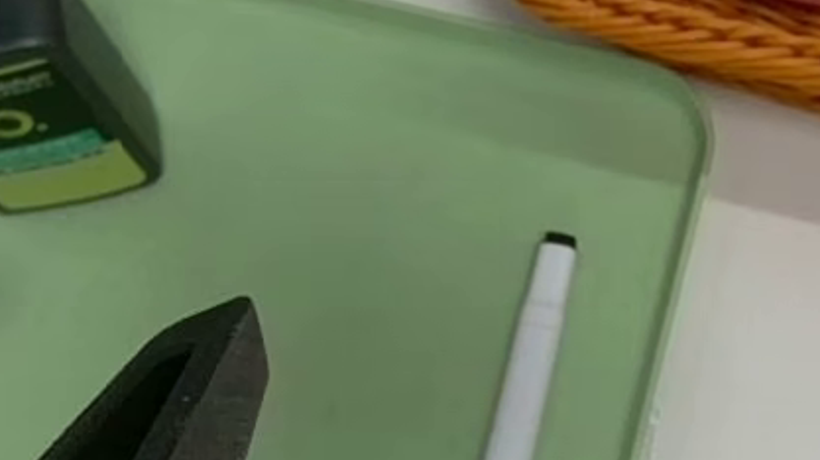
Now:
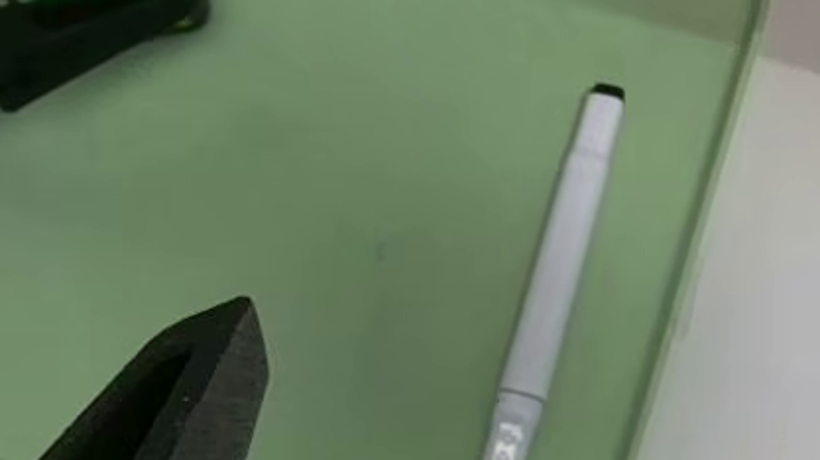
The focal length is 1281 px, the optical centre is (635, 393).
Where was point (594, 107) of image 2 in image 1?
[547, 256]
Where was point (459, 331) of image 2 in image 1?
out of view
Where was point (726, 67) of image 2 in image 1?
[675, 211]
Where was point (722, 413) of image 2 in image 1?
out of view
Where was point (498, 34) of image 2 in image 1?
[450, 184]
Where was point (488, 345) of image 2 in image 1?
out of view
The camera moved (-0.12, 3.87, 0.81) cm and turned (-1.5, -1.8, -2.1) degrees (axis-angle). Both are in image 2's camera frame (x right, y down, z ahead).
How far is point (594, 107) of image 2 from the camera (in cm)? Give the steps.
Same point in image 1: (547, 256)
Lens distortion: small
Without the rotation = (547, 256) rotated by (1.5, 1.8, 2.1) degrees = (593, 220)
Disparity in y = 220 - 107 = 113 px
Pixels from centre = 220 - 393 = -173 px
Depth = (focal length * move down - pixels from centre * move ahead) / disparity = (1281 * 3.87 - (-173) * 0.81) / 113 = (4957.47 - (-140.13)) / 113 = 5097.6 / 113 = 45.1 cm
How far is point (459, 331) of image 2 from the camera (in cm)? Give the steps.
Same point in image 1: out of view, so can't triangulate
Depth by eye: about 43.9 cm
